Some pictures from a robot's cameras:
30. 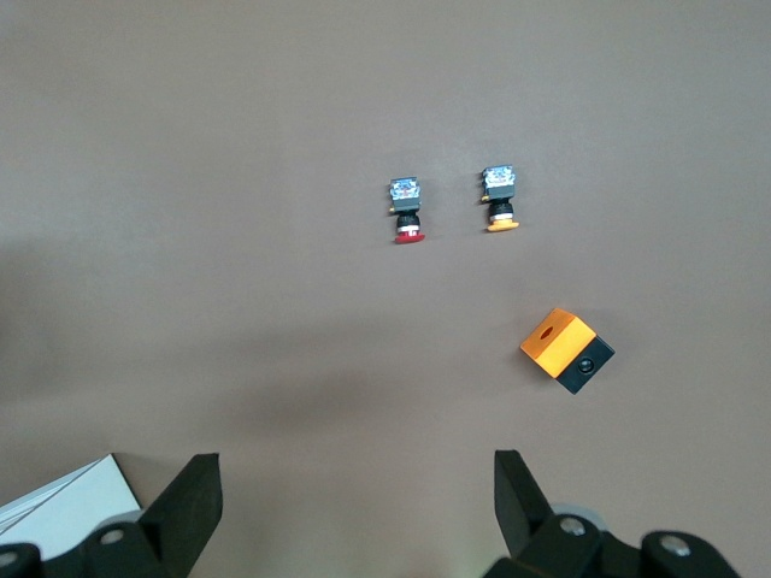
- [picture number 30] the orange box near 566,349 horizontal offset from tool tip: 22 centimetres to the right.
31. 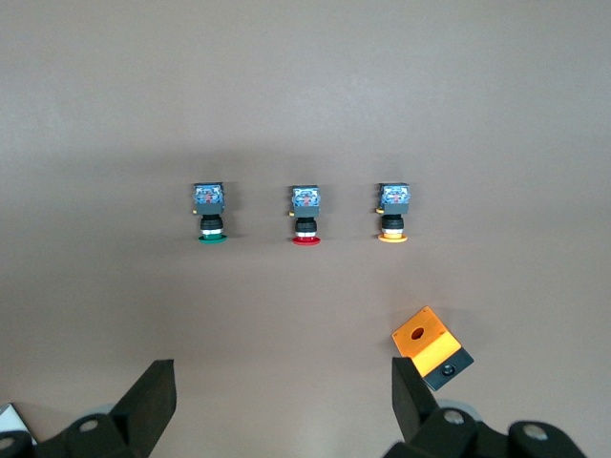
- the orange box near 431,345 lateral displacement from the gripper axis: 18 centimetres to the right.
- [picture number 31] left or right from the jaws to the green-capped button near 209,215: Left.
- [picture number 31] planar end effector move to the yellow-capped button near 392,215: 13 centimetres to the right, 4 centimetres up.
